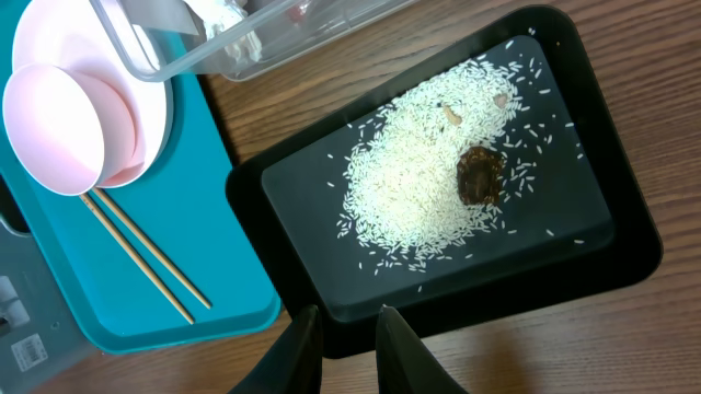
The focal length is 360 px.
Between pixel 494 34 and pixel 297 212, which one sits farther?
pixel 297 212

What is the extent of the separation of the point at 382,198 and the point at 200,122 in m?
0.184

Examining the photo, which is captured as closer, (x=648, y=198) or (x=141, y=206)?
(x=648, y=198)

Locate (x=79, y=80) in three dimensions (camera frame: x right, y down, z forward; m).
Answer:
(-0.230, -0.099, 0.302)

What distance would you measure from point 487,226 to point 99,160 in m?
0.381

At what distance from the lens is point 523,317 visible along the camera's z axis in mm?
290

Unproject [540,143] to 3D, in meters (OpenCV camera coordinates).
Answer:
(0.137, -0.037, 0.252)

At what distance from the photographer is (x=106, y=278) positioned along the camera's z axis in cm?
42.3

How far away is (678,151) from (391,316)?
0.260m

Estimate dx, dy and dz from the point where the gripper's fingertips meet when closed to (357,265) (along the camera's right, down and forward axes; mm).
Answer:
(9, 28, 226)

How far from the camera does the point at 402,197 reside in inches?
11.45

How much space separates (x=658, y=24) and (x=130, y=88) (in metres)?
0.415

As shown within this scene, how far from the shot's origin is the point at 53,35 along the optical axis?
13.58 inches

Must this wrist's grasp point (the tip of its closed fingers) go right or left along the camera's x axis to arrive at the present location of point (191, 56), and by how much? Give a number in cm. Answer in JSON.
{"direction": "left", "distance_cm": 8.9}

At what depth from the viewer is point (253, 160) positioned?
0.978ft

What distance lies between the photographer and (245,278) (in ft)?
1.188

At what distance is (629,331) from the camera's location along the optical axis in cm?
26.8

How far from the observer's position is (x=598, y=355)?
0.915ft

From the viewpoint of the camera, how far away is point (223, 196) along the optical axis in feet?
1.132

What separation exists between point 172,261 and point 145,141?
0.130 m

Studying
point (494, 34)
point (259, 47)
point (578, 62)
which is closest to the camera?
point (578, 62)

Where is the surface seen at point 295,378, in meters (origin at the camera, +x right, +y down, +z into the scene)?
(-0.009, 0.033, 0.063)

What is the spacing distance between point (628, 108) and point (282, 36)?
9.75 inches

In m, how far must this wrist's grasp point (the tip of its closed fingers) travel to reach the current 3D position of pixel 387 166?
0.204

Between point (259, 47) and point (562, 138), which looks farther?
point (259, 47)

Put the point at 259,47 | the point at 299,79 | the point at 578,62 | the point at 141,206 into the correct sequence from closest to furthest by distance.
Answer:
the point at 578,62 → the point at 259,47 → the point at 299,79 → the point at 141,206

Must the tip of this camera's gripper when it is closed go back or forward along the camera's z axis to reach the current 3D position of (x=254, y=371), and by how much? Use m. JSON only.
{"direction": "back", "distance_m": 0.034}
